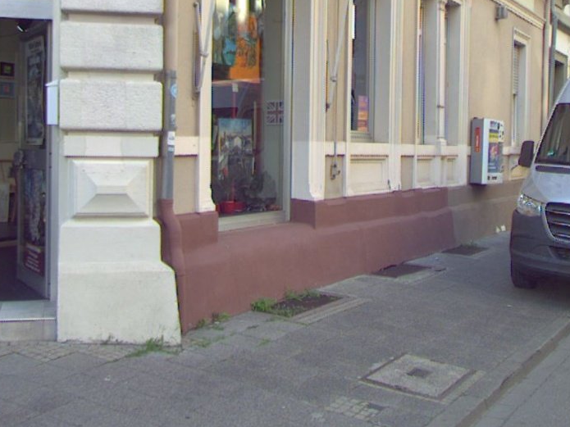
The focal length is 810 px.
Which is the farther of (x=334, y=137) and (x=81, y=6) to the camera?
(x=334, y=137)

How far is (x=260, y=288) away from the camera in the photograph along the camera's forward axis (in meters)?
7.22

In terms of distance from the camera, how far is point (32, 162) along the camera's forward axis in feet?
22.4

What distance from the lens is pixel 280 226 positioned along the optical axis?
7.94m

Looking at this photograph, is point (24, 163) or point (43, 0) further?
point (24, 163)

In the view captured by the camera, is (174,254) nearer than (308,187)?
Yes

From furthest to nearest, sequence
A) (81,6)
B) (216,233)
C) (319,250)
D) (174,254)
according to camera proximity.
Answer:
(319,250)
(216,233)
(174,254)
(81,6)

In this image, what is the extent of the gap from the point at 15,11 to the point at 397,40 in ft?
18.2

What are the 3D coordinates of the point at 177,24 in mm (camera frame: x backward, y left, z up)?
(-6294, 845, 1428)

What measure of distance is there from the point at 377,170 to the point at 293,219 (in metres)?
2.07

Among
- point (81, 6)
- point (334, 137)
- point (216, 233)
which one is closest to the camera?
point (81, 6)

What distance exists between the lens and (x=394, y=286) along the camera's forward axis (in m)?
8.42

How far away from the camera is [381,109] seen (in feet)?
34.1

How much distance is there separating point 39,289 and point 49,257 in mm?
363

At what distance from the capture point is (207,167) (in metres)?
6.81

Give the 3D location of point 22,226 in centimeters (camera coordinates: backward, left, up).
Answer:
(-713, 232, -11)

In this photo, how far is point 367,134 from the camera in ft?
33.7

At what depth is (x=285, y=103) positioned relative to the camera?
848 centimetres

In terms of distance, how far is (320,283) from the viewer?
8.23 meters

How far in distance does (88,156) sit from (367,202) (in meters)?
4.38

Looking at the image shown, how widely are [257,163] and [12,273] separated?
279 cm

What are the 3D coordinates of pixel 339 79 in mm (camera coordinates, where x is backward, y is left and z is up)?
(-8840, -596, 1415)

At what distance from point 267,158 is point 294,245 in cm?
131
